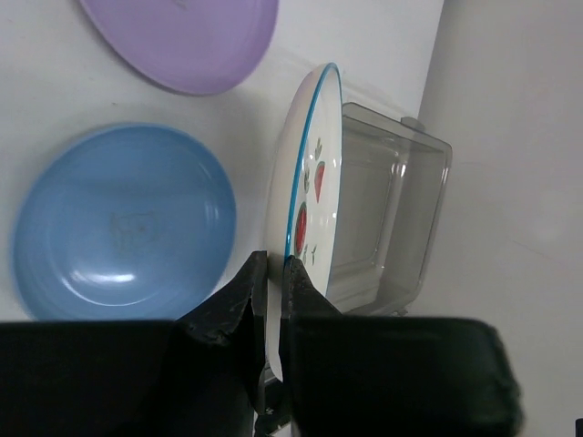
| distance camera to the spot at pixel x=364, y=110 | 41.2 centimetres. |
| camera range to the spot at pixel x=506, y=15 | 67.6 centimetres. |
| nearer to lens (the spot at pixel x=391, y=195 / the spot at pixel x=107, y=74) | The spot at pixel x=107, y=74. |
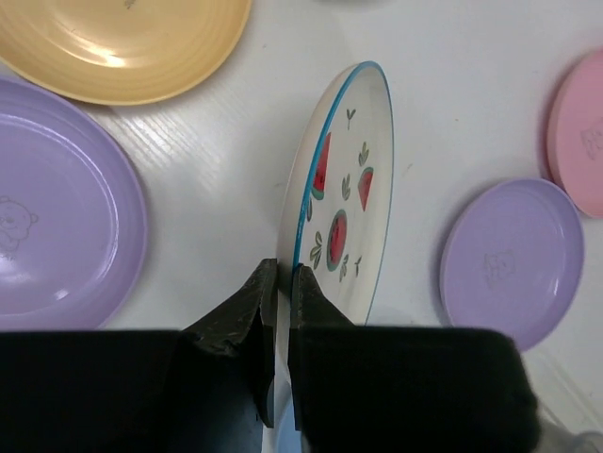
| distance camera to the spot at pixel x=362, y=189 | 26.1 centimetres. |
| camera range to the spot at pixel x=78, y=41 | 26.2 centimetres. |
| nearer to lens (the spot at pixel x=88, y=155 / the spot at pixel x=346, y=45) | The spot at pixel x=88, y=155. |
